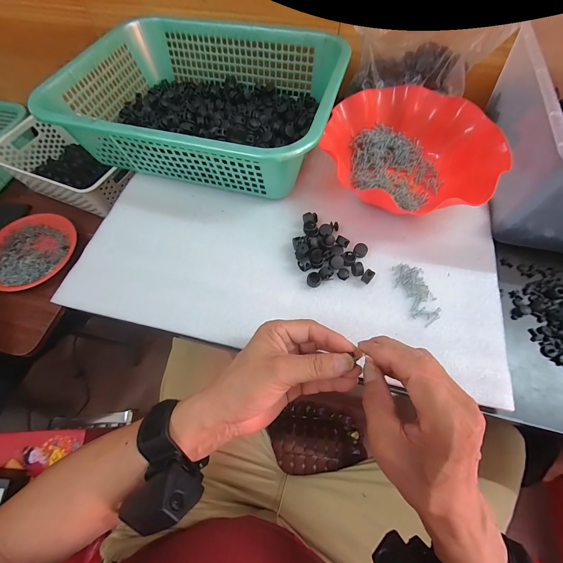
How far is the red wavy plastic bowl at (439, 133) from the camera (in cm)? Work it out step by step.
Opposite edges: (319, 147), (509, 147)
Physical span: about 26.7 cm
Span in the image = 509 - 319 = 190 px
Focal length: about 280 px
Distance from the camera = focal length * physical span / span in the image = 280 * 26.7 / 190 = 39.3 cm
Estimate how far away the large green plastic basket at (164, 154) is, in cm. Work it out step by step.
Opposite edges: (36, 87), (318, 142)
Physical span: about 43.5 cm
Span in the image = sqrt((318 - 36)^2 + (142 - 87)^2) = 287 px
Distance from the camera = focal length * physical span / span in the image = 280 * 43.5 / 287 = 42.4 cm
